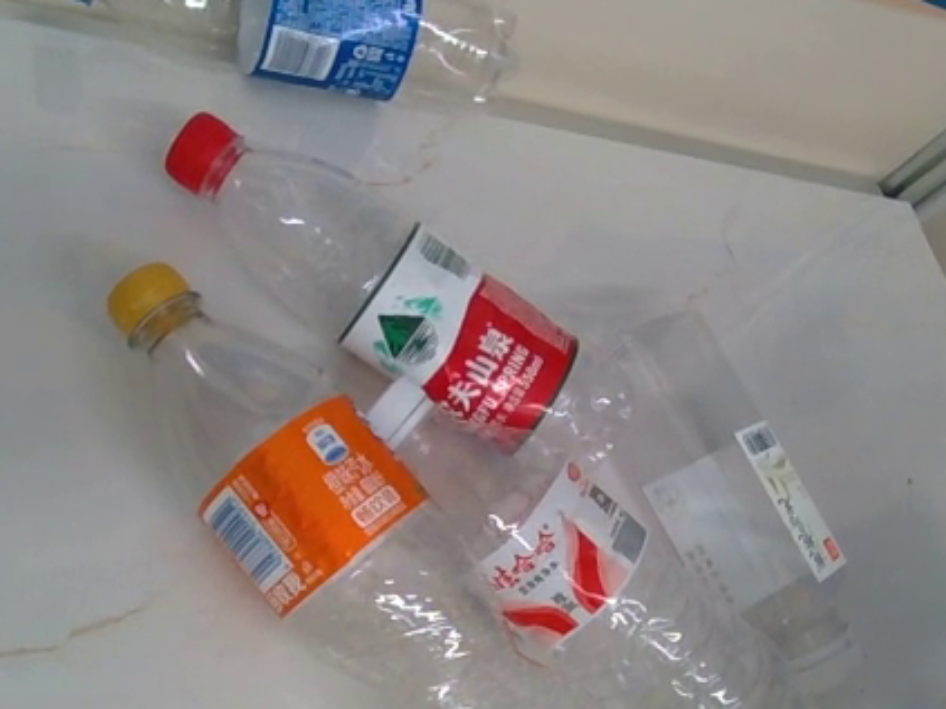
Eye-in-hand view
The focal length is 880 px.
(1) Measure the red cap at (206, 148) to the white label at (569, 558), straight line.
Solution: 22.2 centimeters
(2) I need the width of the red cap at (206, 148).
Solution: 2.3 centimeters
(3) How far is the red cap at (206, 148) from me, looking through this camera?
Solution: 36.1 centimeters
(4) How far back from the lens is the white label at (569, 558)?
Solution: 33.8 centimeters
